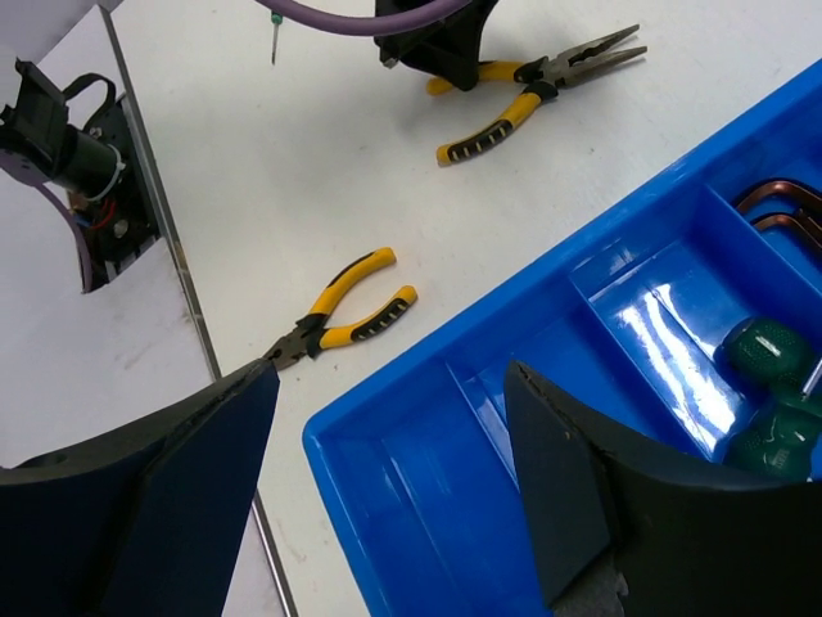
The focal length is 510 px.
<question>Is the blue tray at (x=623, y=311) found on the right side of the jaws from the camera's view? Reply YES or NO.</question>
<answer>YES</answer>
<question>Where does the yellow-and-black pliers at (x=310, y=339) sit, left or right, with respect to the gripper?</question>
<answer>From what I can see, left.</answer>
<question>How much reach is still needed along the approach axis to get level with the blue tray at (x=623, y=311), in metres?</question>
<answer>Roughly 0.115 m ahead of the tips.</answer>
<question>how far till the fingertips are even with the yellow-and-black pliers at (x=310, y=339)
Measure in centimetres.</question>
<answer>Roughly 14.8 cm.</answer>
